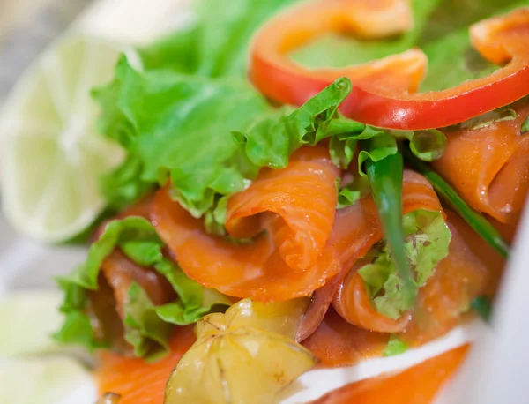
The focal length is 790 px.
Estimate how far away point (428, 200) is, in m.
0.165
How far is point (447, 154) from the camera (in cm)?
17.1
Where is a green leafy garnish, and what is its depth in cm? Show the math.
Pixel: (214, 135)
Edges: (114, 138), (391, 138)
Span in pixels = 391 - 114 = 277 px
True span ~ 7.0 cm
Distance from the camera = focal length * true span / span in pixels = 790 * 7.0 / 277 = 20.0 cm
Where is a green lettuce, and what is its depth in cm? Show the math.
Pixel: (137, 301)
Edges: (59, 285), (228, 301)
Span in pixels = sqrt((228 - 59)**2 + (301 - 285)**2) = 170 px
True span ~ 4.1 cm
Distance from the camera = focal length * true span / span in pixels = 790 * 4.1 / 170 = 19.1 cm
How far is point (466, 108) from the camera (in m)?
0.164
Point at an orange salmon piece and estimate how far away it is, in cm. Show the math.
Pixel: (270, 249)
Edges: (178, 263), (335, 206)
Span in pixels = sqrt((335 - 178)**2 + (263 - 206)**2) = 167 px
True span ~ 3.7 cm
Distance from the camera = focal length * true span / span in pixels = 790 * 3.7 / 167 = 17.5 cm
